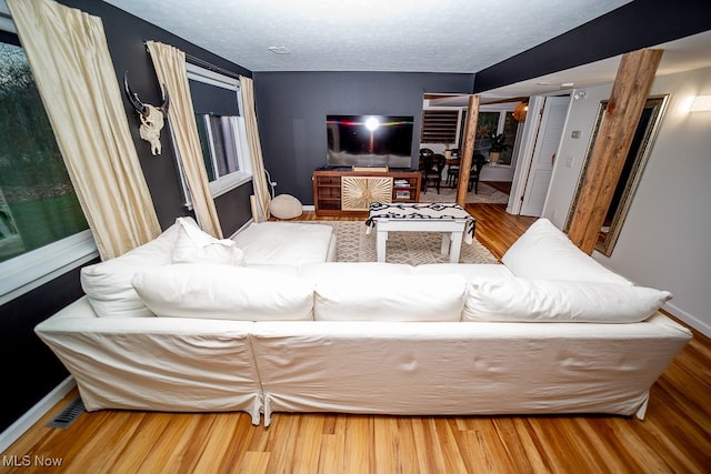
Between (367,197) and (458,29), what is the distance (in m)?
2.64

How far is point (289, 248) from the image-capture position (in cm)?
239

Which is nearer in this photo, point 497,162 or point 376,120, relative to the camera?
point 376,120

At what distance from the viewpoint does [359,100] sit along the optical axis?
4.45 m

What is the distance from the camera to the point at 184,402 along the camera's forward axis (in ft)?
4.61

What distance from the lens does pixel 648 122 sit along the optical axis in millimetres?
2531

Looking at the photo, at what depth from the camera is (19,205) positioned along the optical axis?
1492 millimetres

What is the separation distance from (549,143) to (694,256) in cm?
278

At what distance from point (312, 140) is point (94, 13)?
3050 mm

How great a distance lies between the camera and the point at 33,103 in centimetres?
152

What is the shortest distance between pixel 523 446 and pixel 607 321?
73 centimetres

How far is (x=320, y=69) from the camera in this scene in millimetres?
4148

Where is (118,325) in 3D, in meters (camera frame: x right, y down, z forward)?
(-1.09, 0.41, 1.24)

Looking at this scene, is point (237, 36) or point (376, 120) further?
point (376, 120)

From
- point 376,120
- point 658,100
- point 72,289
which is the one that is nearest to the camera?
point 72,289

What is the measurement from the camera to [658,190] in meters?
2.46

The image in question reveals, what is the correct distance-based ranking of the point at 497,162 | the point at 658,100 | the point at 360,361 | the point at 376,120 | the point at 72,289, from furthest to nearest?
the point at 497,162 → the point at 376,120 → the point at 658,100 → the point at 72,289 → the point at 360,361

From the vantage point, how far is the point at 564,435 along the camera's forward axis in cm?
138

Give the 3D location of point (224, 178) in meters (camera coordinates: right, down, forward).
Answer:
(-1.82, -0.82, 3.75)

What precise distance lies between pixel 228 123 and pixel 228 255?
307 cm

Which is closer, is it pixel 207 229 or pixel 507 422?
pixel 507 422

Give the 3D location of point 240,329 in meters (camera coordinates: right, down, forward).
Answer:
(-0.52, 0.42, 1.22)

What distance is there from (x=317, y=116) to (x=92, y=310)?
13.2ft
